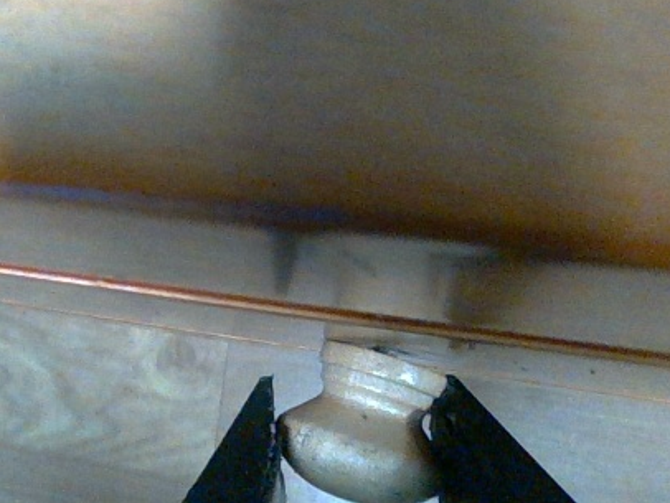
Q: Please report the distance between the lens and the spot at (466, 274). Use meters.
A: The camera is 0.069 m from the spot at (466, 274).
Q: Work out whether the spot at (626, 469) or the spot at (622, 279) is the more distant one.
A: I think the spot at (626, 469).
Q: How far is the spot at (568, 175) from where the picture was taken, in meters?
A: Around 0.053 m.
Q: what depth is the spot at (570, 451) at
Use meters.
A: It's 0.404 m away.
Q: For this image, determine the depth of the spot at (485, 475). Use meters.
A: Somewhere near 0.078 m.
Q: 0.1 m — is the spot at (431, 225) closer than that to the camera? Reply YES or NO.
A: YES
